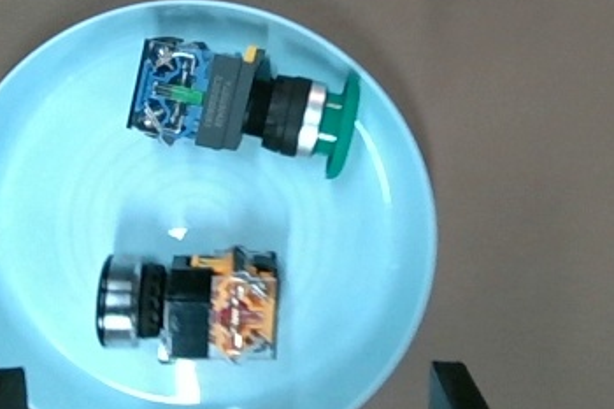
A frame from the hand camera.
Could you tell me how far to the left or right the blue plate near (51, 202) is from the fingers? Tell me briefly. Approximately 79 millimeters left.
Project the fingertip-to-blue plate near (51, 202) vector onto the approach axis: how long is it? Tell me briefly. 109 millimeters along the approach axis.
I'd like the distance from the camera to the orange switch near (204, 308). Answer in a sentence. The camera is 249 millimeters from the orange switch near (204, 308).
which way to nudge the arm for the orange switch near (204, 308), left or right
Tell me briefly. Left, no doubt.
Is it an upward or downward move in the gripper's image to point at the blue plate near (51, 202)? Answer in a sentence. Move up in the image.
